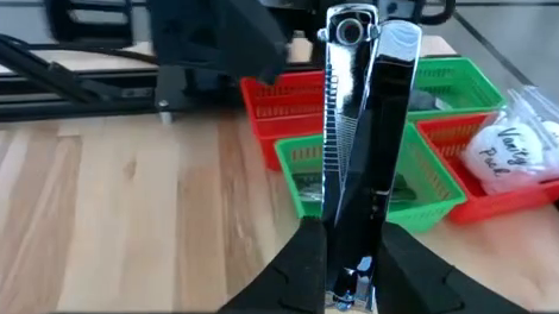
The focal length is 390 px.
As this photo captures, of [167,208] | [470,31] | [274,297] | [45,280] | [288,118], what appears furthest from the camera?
[470,31]

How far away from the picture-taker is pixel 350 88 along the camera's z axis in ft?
0.295

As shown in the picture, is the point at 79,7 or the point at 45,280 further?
the point at 45,280

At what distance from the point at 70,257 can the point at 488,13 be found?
11.282ft

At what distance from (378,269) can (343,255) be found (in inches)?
0.51

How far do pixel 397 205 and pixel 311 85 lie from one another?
7.29 inches

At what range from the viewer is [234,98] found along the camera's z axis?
49.0 centimetres

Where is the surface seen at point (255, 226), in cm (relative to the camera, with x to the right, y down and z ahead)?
(-2.3, 6.7, 37.5)

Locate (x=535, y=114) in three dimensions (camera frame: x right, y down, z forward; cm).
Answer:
(27.3, -4.5, 38.9)

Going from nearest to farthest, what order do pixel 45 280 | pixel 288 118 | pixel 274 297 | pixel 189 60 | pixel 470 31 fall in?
pixel 274 297 → pixel 189 60 → pixel 45 280 → pixel 288 118 → pixel 470 31

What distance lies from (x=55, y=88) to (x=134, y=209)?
0.180 meters

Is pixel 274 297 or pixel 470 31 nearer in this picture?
pixel 274 297

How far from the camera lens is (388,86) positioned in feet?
0.282

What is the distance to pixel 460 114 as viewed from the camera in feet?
1.395

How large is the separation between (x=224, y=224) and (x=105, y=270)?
0.353 ft

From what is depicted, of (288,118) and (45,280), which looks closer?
(45,280)

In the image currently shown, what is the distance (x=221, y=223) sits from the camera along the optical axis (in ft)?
1.239

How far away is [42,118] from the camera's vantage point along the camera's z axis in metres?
0.479

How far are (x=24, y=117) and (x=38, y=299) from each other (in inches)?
9.70

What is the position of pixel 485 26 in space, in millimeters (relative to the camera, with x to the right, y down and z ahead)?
(1549, -978, 2785)

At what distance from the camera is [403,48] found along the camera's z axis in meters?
0.085

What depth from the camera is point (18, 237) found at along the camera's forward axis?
0.362 metres

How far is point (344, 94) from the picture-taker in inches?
3.55
